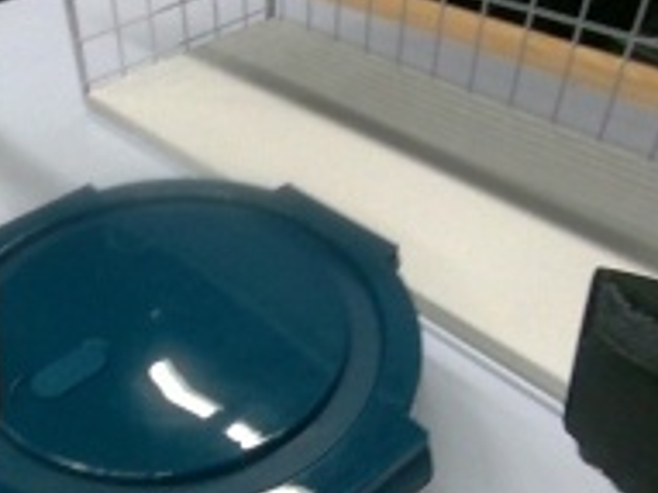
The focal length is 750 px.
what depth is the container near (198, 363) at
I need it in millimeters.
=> About 196mm
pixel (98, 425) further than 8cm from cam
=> Yes
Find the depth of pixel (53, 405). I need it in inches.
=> About 7.2in
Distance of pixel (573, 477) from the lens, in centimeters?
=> About 25.9cm
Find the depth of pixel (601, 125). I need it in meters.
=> About 0.406m
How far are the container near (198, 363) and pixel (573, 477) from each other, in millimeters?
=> About 138mm
